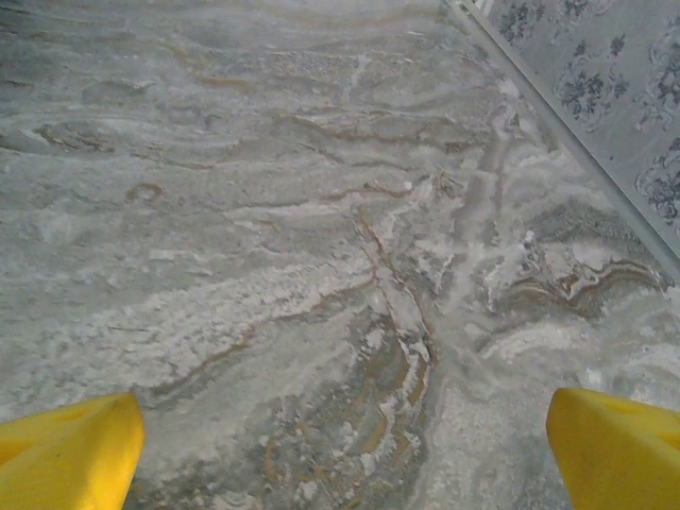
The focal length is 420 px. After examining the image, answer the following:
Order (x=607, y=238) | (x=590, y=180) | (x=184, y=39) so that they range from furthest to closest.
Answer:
(x=184, y=39), (x=590, y=180), (x=607, y=238)

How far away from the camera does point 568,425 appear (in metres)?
0.087

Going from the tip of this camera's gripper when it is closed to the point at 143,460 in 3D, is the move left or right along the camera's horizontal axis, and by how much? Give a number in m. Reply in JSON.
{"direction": "left", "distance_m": 0.061}

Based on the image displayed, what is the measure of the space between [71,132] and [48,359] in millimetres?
118

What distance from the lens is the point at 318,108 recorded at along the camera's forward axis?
235mm

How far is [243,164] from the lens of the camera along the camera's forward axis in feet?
0.665

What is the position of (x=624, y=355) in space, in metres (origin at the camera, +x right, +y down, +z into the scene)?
(0.115, 0.041, 0.167)

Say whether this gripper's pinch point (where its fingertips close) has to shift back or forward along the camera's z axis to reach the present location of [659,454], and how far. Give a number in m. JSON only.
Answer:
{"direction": "back", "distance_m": 0.030}

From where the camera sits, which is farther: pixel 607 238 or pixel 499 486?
pixel 607 238

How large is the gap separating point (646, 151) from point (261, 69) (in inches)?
10.39

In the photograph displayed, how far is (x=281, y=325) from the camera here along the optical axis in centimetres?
15.7

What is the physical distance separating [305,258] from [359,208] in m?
0.039

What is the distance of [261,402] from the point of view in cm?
14.0

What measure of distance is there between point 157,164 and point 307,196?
0.239 ft

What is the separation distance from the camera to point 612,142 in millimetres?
308

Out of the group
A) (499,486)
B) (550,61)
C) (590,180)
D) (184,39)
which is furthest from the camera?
(550,61)

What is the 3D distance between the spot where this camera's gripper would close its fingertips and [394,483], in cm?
5.5

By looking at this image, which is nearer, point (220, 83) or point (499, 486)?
point (499, 486)

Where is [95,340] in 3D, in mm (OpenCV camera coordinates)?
(-87, 30, 145)

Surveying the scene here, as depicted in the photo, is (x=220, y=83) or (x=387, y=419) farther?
(x=220, y=83)

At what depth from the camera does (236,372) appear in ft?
0.474

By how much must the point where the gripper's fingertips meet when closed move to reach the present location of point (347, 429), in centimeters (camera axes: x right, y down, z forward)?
(0.1, 2.3, 4.5)

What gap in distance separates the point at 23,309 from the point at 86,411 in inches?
3.66

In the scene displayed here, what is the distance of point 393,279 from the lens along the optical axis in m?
0.175

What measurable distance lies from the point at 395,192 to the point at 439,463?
12.1 centimetres

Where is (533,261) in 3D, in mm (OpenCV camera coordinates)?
(88, 3, 190)

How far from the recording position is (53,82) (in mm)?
220
